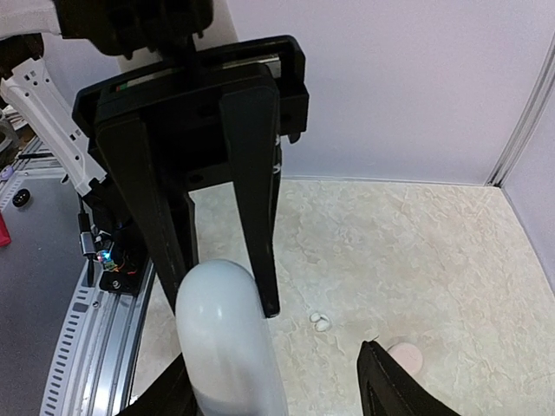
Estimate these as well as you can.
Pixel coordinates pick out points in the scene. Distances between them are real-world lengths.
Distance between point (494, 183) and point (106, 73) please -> Going straight from point (494, 183) to point (106, 73) covers 89.9 cm.
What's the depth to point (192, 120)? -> In this image, the depth of point (192, 120) is roughly 10.8 cm.
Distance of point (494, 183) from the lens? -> Seen from the camera, point (494, 183) lies at a depth of 60.1 cm.
